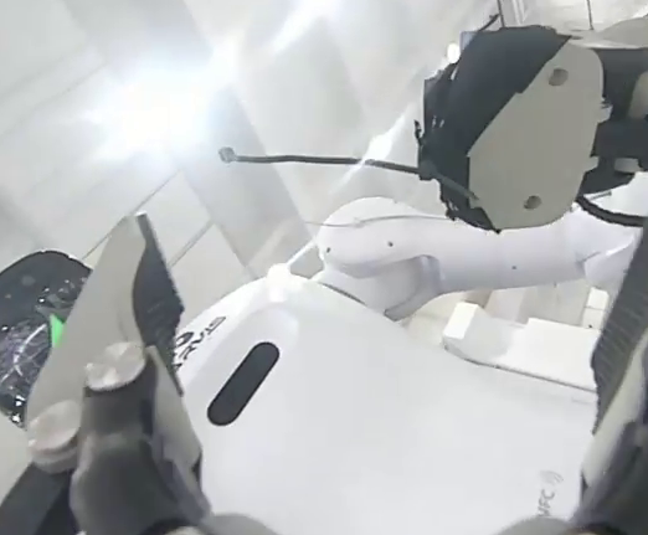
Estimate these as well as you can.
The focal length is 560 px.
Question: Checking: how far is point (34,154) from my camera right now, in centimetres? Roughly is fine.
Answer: 295 cm.

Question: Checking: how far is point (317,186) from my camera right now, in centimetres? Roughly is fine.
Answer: 485 cm.

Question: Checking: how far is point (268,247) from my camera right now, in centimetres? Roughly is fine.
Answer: 474 cm.

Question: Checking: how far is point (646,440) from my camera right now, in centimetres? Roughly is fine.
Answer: 7 cm.

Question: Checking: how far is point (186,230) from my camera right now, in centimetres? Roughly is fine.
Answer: 389 cm.

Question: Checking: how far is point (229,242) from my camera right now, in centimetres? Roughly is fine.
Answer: 429 cm.

